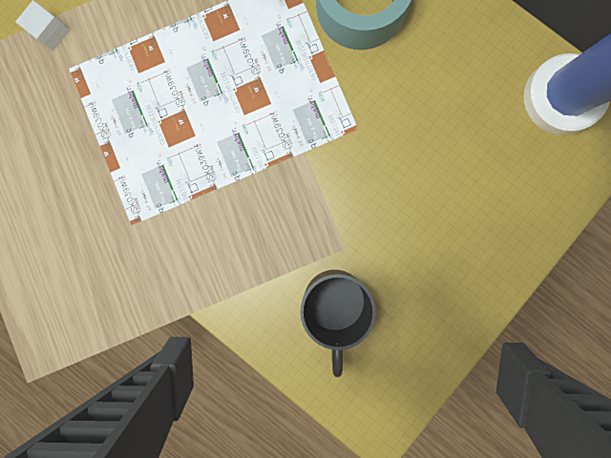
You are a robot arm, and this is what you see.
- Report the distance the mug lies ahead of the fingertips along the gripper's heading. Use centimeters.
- 35.7 centimeters.
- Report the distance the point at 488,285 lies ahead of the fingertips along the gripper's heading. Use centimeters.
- 36.7 centimeters.
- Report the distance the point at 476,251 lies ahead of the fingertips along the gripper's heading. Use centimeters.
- 37.9 centimeters.
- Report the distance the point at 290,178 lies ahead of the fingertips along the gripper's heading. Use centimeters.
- 40.7 centimeters.
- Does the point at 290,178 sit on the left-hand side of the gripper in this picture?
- Yes.
